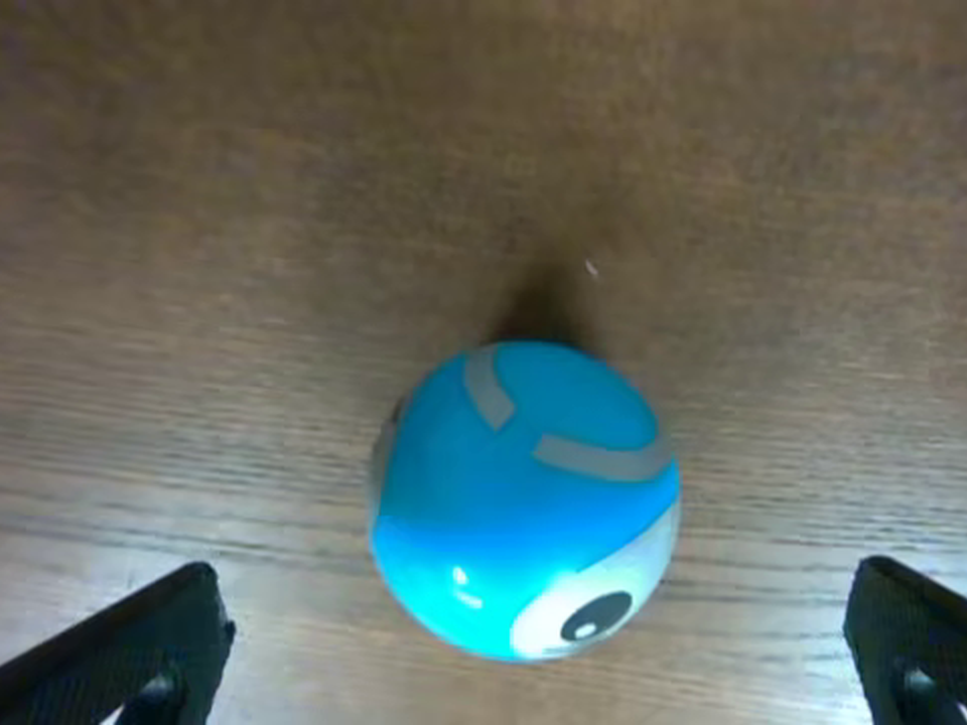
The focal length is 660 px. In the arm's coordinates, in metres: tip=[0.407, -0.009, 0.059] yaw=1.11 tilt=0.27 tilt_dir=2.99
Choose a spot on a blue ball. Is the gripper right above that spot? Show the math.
Blue ball: pixel (526, 474)
Going straight down, the gripper lands at: (541, 570)
Error right in the image ≈ -0.003 m
Error up in the image ≈ 0.014 m
Image right, in the arm's axes = (cos(yaw), sin(yaw)) = (cos(1.11), sin(1.11)) = (0.445, 0.896)
Image up, in the arm's axes = (-sin(yaw), cos(yaw)) = (-0.896, 0.445)
Move = error right · image right + error up · image up = -0.003 · (0.445, 0.896) + 0.014 · (-0.896, 0.445) = (-0.014, 0.004) m
Goal = tip + move = (0.407, -0.009) + (-0.014, 0.004) = (0.393, -0.005) m
Length of the move = √((-0.014)² + 0.004²) = 0.015 m
Lined up (within 0.02 m)? 0.015 < 0.02, so yes
